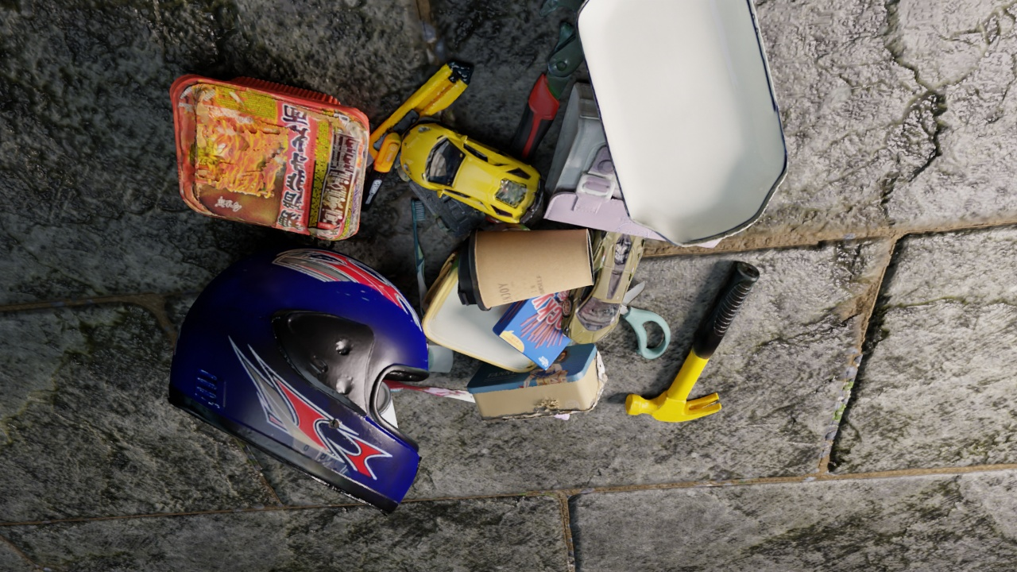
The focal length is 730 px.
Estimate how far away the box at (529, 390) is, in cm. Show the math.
Opposite edges: (468, 392), (604, 365)
Actual span parallel to the image plane ≈ 18.2 cm
Span in the image = √((604 − 468)² + (392 − 365)²) = 139 px
Depth = focal length × actual span ÷ span in the image = 730 × 18.2 ÷ 139 = 95.6 cm
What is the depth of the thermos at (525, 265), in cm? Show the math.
Opposite edges: (457, 271), (592, 265)
Actual span parallel to the image plane ≈ 14.7 cm
Span in the image = √((592 − 457)² + (271 − 265)²) = 135 px
Depth = focal length × actual span ÷ span in the image = 730 × 14.7 ÷ 135 = 79.5 cm
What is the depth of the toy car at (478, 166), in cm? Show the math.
Opposite edges: (401, 143), (534, 201)
Actual span parallel to the image plane ≈ 15.0 cm
Span in the image = √((534 − 401)² + (201 − 143)²) = 145 px
Depth = focal length × actual span ÷ span in the image = 730 × 15.0 ÷ 145 = 75.5 cm
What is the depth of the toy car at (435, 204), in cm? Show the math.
Opposite edges: (396, 168), (484, 221)
Actual span parallel to the image plane ≈ 11.3 cm
Span in the image = √((484 − 396)² + (221 − 168)²) = 103 px
Depth = focal length × actual span ÷ span in the image = 730 × 11.3 ÷ 103 = 80.1 cm
